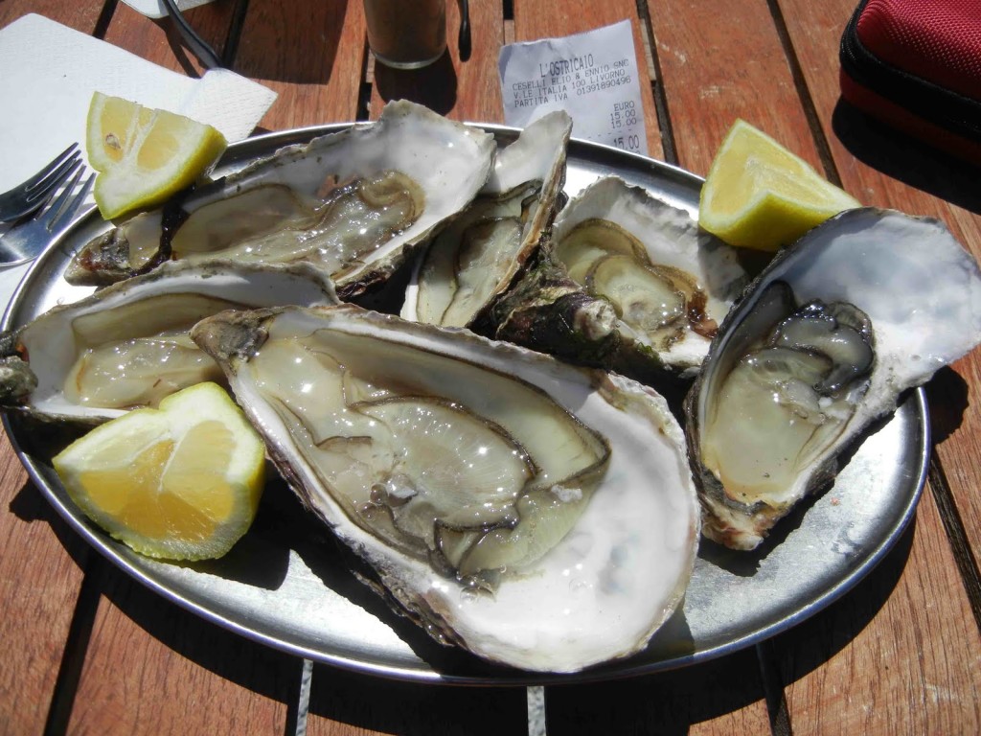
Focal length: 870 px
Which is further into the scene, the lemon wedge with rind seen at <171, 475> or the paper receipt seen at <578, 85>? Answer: The paper receipt is farther.
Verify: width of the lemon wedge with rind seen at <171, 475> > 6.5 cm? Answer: No
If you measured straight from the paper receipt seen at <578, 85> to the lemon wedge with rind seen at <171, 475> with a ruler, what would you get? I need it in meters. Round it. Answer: approx 0.22 m
